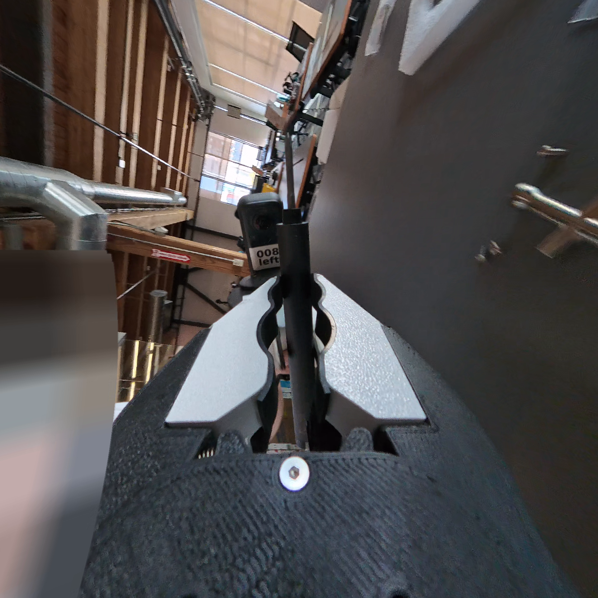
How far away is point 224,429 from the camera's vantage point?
64 mm

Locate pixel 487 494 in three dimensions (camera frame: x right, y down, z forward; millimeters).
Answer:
(38, 39, 50)

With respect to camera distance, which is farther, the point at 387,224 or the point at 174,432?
the point at 387,224

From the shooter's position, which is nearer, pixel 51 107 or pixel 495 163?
pixel 495 163

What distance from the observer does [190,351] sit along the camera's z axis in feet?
0.282

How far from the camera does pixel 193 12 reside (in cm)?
487.3

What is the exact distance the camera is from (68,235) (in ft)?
7.151

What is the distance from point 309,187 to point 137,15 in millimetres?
4446

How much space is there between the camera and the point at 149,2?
4.297 meters

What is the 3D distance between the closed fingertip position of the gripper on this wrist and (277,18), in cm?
675.6

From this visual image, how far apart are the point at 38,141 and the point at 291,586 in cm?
374.2

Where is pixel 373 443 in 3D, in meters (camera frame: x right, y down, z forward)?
(0.019, 0.036, 0.062)

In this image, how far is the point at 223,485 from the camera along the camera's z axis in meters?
0.049

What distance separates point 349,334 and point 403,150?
193mm

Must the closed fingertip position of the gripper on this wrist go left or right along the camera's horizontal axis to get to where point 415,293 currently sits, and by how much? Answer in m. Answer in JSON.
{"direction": "right", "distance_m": 0.079}

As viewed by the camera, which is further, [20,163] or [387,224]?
[20,163]

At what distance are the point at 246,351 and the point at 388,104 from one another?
28.7cm

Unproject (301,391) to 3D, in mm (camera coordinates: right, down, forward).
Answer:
(1, 60, 162)

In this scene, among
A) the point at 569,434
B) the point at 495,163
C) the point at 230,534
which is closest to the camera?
the point at 230,534

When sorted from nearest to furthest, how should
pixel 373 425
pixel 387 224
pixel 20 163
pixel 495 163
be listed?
1. pixel 373 425
2. pixel 495 163
3. pixel 387 224
4. pixel 20 163

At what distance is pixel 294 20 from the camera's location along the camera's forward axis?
4.489 m

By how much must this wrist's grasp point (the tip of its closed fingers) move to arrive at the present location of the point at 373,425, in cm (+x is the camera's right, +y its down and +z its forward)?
(2.0, 4.5, -9.0)

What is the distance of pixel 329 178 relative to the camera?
0.379 meters

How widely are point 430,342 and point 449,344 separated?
1.2 cm

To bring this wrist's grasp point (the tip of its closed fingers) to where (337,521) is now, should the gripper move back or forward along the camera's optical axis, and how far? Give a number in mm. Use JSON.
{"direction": "back", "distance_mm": 109}

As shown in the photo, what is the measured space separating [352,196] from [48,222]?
3153 mm

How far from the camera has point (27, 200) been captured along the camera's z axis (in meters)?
1.947
